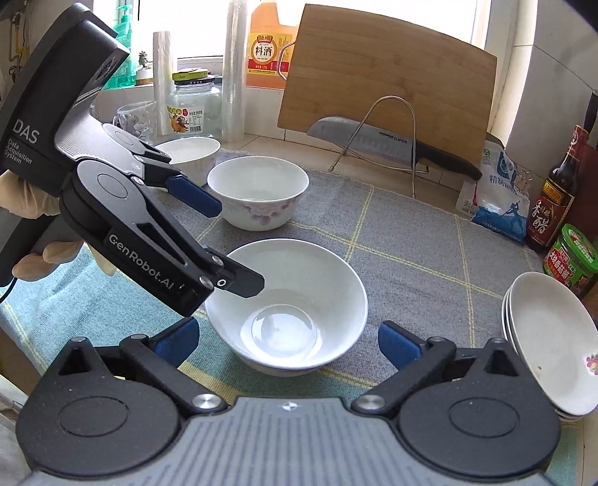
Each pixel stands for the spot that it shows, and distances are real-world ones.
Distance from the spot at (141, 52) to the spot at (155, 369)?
about 85.0 centimetres

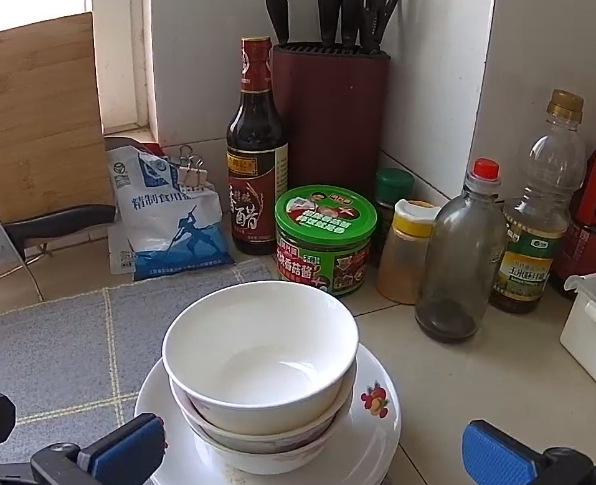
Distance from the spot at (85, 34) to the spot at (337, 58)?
about 27.9 centimetres

